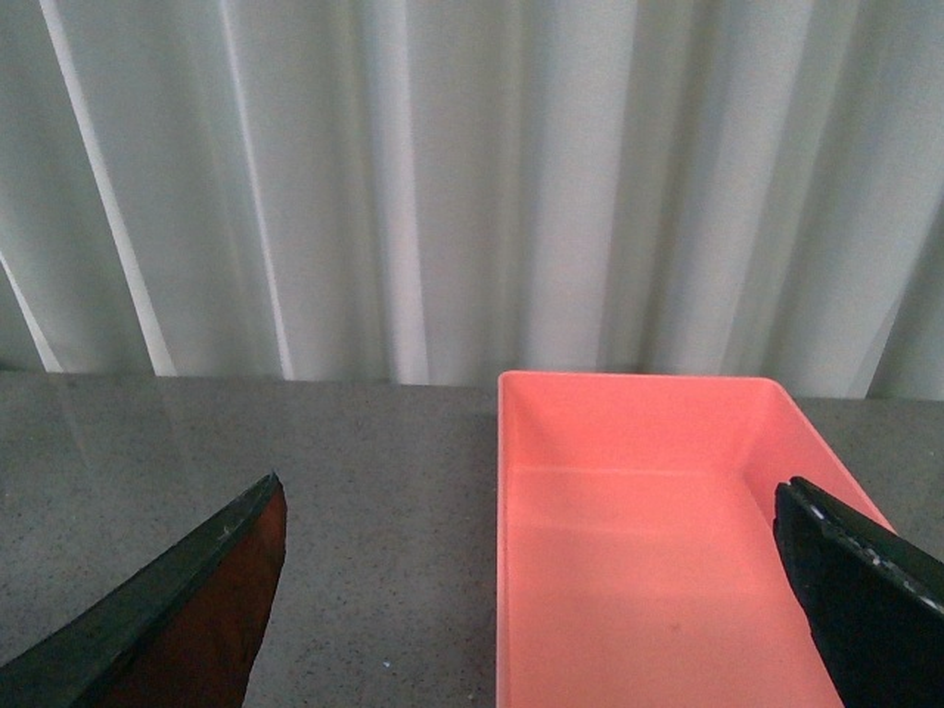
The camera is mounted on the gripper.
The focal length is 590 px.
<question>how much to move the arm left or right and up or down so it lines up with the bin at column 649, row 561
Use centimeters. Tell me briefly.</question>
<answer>Go 13.1 centimeters to the right and 29.9 centimeters down.</answer>
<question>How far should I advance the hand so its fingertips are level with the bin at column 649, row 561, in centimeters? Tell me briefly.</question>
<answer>About 24.6 centimeters along the axis.</answer>
